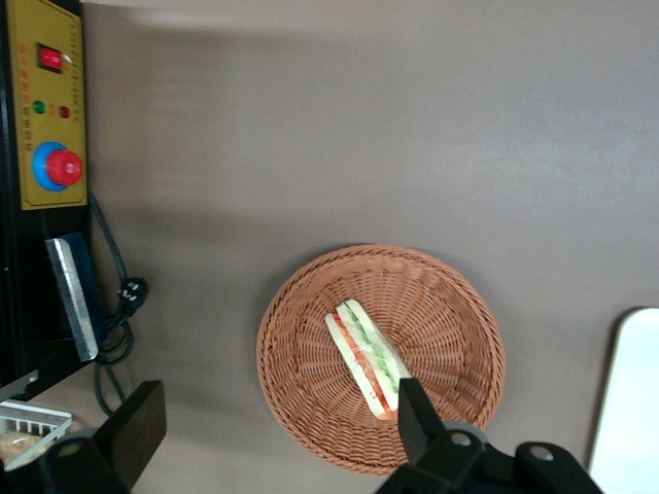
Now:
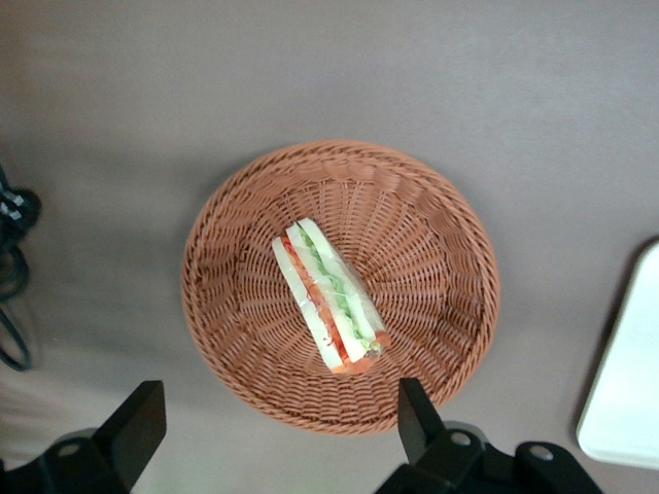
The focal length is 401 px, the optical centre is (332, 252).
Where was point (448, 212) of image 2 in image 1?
[460, 295]
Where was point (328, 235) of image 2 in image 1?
[369, 311]
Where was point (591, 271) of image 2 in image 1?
[581, 337]
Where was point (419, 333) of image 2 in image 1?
[443, 390]
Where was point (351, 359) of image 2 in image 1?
[391, 409]
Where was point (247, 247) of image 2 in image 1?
[305, 321]
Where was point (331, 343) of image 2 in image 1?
[375, 396]
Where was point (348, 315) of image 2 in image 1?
[387, 375]
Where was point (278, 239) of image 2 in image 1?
[330, 315]
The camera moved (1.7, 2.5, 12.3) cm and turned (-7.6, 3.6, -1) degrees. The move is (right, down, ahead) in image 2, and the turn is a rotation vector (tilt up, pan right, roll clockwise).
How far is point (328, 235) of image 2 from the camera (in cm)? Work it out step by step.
Match in image 1: (369, 311)
Lens distortion: small
Without the rotation = (369, 311) rotated by (7.6, -3.6, 1) degrees = (343, 258)
Parallax in y = 258 - 235 = 23 px
Pixels from centre = 258 - 252 = 6 px
Depth = (focal length × move down - pixels from centre × move ahead) / parallax = (401 × 2.5 - 6 × 12.3) / 23 = (1002.5 - 73.8) / 23 = 928.7 / 23 = 40.4 cm
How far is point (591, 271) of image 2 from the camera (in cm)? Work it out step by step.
Match in image 1: (581, 337)
Lens distortion: small
Without the rotation = (581, 337) rotated by (7.6, -3.6, 1) degrees = (542, 284)
Parallax in x = 542 - 591 = -49 px
Pixels from centre = 542 - 332 = 210 px
Depth = (focal length × move right - pixels from centre × move ahead) / parallax = (401 × 1.7 - 210 × 12.3) / (-49) = (681.7 - 2583) / (-49) = -1901.3 / (-49) = 38.8 cm
